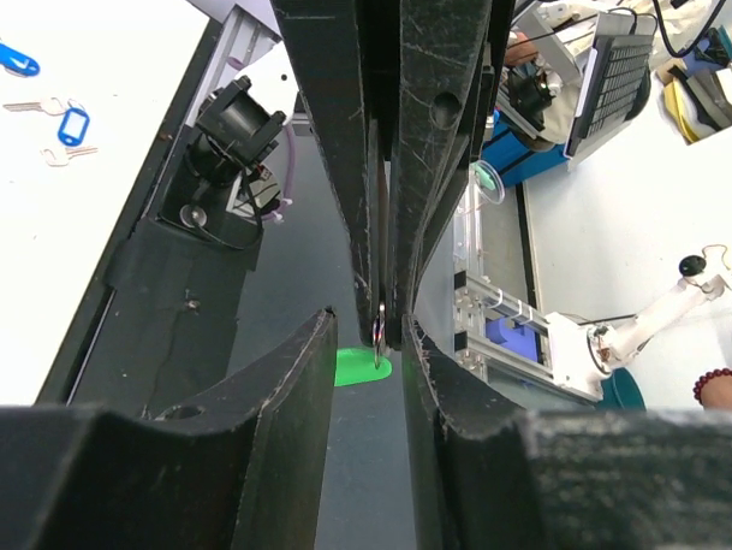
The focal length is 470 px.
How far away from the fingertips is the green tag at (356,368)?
20 mm
